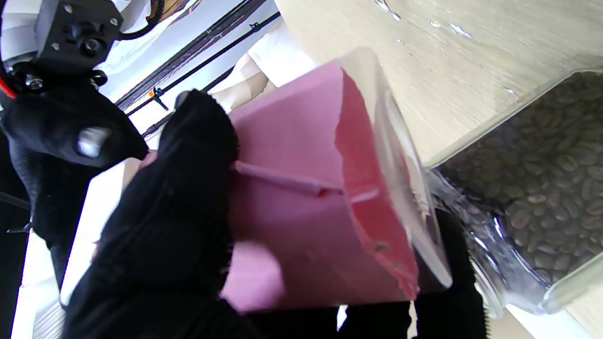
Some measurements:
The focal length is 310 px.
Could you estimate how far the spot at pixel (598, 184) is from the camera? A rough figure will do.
about 156 mm

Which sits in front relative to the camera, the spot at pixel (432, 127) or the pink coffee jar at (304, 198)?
the pink coffee jar at (304, 198)

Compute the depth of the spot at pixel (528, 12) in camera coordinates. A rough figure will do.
about 216 mm

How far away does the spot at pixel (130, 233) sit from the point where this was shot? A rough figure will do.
about 57 mm

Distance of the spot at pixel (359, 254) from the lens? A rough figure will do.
about 81 mm

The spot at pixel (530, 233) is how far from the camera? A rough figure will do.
about 158 mm

